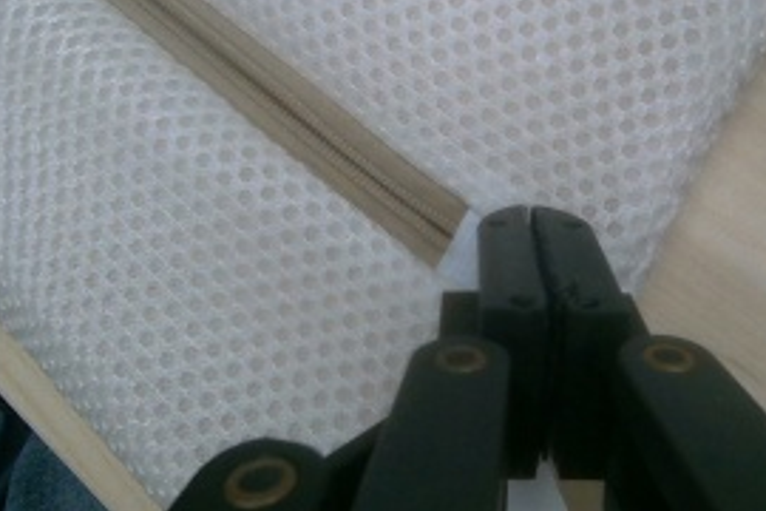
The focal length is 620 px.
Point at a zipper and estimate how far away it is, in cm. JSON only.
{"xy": [225, 61], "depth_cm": 11.0}
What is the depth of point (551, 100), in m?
0.10
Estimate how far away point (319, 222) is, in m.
0.10
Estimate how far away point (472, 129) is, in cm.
9.9
